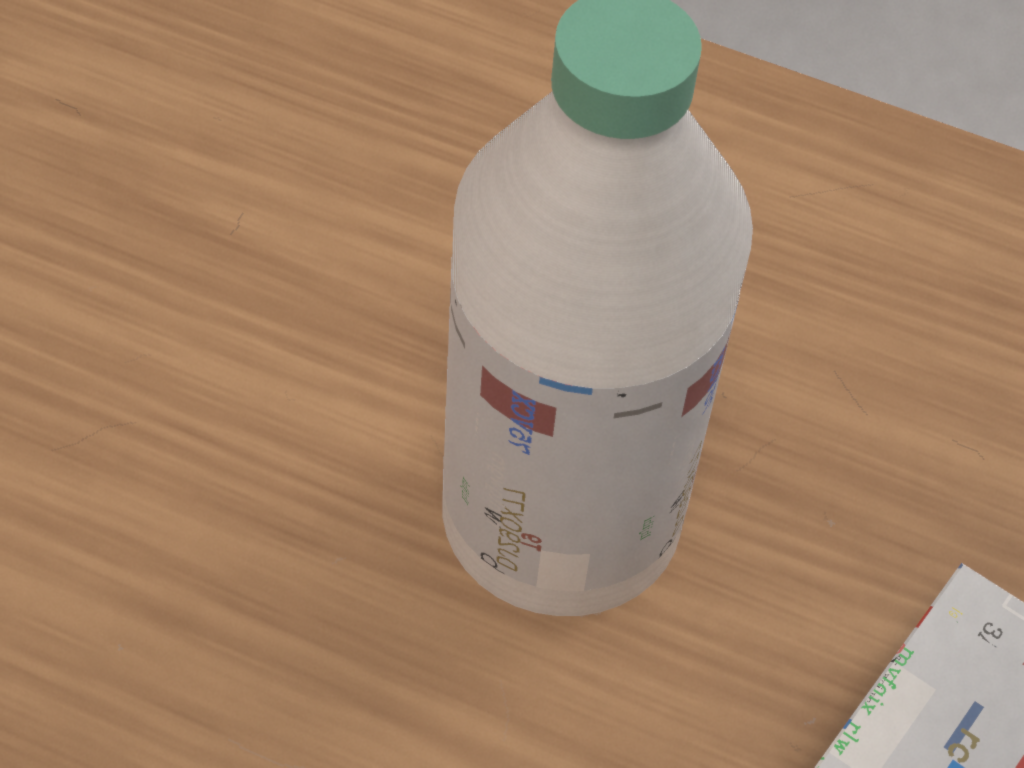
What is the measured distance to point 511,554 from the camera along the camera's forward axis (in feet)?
1.711

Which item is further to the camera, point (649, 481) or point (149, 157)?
point (149, 157)

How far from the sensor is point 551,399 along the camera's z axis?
0.455m

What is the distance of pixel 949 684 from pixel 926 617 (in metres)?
0.019

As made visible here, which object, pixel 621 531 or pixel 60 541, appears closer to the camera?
pixel 621 531

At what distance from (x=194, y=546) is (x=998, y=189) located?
28.1cm

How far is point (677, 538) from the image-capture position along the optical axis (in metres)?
0.547

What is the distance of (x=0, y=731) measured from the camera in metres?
0.516

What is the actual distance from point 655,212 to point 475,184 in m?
0.046

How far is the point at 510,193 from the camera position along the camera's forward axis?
0.430m

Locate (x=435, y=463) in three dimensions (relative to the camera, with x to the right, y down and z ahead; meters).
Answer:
(-0.022, 0.023, 0.568)

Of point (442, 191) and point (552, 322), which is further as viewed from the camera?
point (442, 191)

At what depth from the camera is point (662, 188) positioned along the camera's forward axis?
0.419m

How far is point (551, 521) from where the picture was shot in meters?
0.500

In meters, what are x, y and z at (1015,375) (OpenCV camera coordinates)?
(0.152, -0.003, 0.595)

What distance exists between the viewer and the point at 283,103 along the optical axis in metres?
0.641

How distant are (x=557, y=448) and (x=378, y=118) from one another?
20.3 centimetres

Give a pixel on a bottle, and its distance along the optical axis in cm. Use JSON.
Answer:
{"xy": [589, 318], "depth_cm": 43.0}
